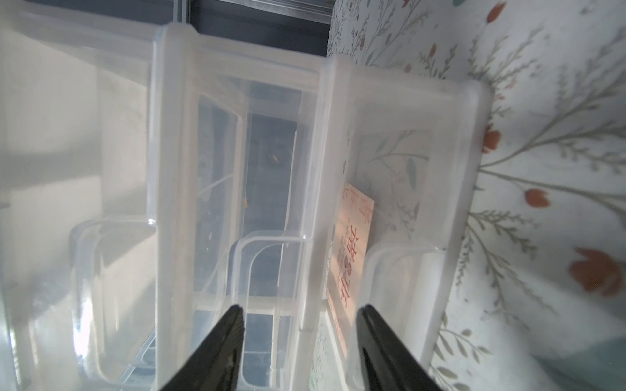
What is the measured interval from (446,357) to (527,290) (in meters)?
0.053

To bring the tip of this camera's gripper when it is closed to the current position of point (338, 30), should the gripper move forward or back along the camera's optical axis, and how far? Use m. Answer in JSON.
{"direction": "forward", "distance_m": 0.322}

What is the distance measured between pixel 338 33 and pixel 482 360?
0.483 metres

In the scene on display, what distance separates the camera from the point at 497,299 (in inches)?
3.34

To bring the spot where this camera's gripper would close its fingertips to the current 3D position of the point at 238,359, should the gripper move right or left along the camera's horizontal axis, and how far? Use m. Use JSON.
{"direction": "left", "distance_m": 0.027}

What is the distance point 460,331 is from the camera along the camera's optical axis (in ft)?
0.325

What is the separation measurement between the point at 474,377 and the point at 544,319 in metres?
0.040

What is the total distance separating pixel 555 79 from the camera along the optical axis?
2.87 inches

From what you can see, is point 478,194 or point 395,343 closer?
point 395,343

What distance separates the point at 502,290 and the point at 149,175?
14.5cm

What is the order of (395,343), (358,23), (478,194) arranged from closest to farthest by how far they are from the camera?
(395,343), (478,194), (358,23)

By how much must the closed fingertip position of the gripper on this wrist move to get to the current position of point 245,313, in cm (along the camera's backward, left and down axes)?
(-9.0, 4.9, 4.5)

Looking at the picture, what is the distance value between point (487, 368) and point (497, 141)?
0.085 metres

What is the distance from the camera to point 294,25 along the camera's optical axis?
574mm

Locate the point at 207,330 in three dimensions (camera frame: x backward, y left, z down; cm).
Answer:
(-13.1, 5.7, 7.7)

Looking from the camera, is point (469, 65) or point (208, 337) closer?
point (208, 337)

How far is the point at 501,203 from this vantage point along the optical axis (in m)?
0.087

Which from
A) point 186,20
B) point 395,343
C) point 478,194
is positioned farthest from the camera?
point 186,20

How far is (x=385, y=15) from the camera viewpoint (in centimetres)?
21.4

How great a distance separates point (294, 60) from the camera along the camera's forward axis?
92mm

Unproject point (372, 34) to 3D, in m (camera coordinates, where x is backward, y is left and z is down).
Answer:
(-0.242, -0.077, -0.163)

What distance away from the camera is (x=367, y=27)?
0.259m

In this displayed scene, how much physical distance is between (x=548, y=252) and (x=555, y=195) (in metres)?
0.017

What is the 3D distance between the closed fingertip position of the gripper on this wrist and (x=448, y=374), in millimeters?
75

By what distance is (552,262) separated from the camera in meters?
0.070

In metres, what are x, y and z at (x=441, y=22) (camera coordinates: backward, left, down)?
(-0.133, -0.084, -0.096)
